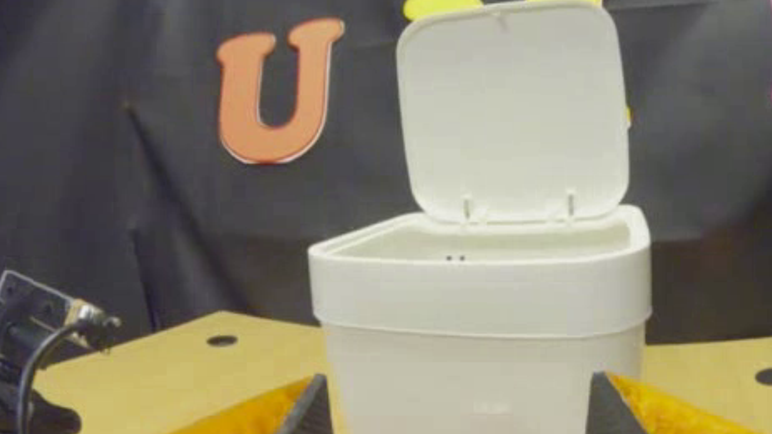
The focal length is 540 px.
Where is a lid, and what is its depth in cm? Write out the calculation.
Position in the image: (516, 121)
Opposite edges: (403, 123), (623, 102)
Size in the image = sqrt((623 - 403)**2 + (123 - 102)**2) = 221 px
Actual size ~ 18.9 cm
Distance = focal length * actual size / size in the image = 540 * 18.9 / 221 = 46.2 cm
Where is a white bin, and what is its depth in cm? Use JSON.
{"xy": [486, 296], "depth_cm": 25.4}
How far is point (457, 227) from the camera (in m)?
0.456
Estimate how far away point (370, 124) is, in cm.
88.6
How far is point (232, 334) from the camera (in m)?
0.845
